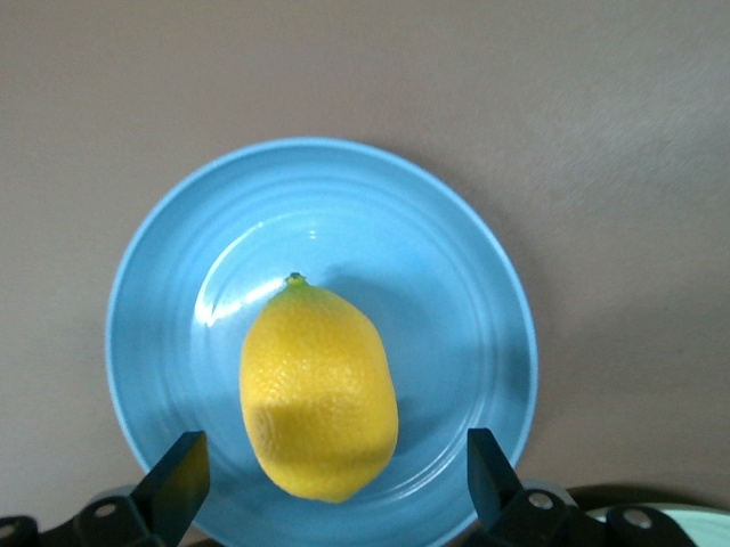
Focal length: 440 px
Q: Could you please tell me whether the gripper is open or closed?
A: It is open.
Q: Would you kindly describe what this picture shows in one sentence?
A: A yellow lemon sits on a round blue plate on a greyish-beige surface, with two black gripper fingers at the bottom and part of a pale green object in the lower right corner.
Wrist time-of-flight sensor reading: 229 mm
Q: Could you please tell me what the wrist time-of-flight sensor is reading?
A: The wrist time-of-flight sensor is reading 229 mm.
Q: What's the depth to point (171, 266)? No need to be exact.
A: Around 205 mm
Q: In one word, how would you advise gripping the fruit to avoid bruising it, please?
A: Gently
